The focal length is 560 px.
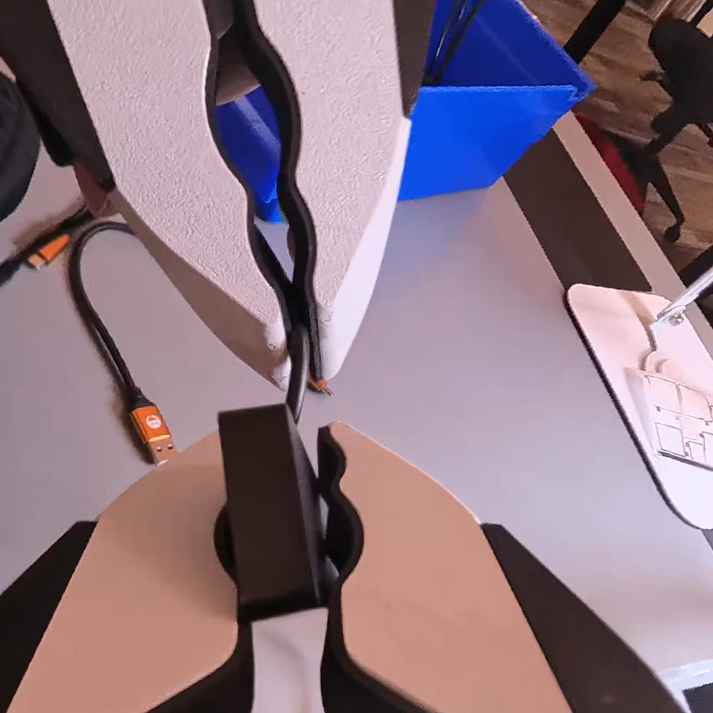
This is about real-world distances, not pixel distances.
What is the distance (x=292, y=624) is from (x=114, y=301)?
19.1 centimetres

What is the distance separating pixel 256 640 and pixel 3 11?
0.722ft

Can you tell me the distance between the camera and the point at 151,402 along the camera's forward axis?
0.855 feet

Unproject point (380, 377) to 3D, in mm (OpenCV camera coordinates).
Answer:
(11, 18, 356)

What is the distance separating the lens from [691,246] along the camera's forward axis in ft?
9.693

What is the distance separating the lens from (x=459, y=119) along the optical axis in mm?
418

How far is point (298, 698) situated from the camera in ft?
0.707

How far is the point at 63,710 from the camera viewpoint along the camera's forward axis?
0.179ft

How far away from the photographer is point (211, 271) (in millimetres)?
117

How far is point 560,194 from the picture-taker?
635 millimetres

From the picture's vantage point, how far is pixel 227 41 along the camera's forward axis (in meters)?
0.145

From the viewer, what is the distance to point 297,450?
0.285ft

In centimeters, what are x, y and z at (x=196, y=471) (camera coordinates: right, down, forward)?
(-3.2, 2.3, 10.3)

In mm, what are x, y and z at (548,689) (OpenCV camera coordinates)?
(23, 41, 64)
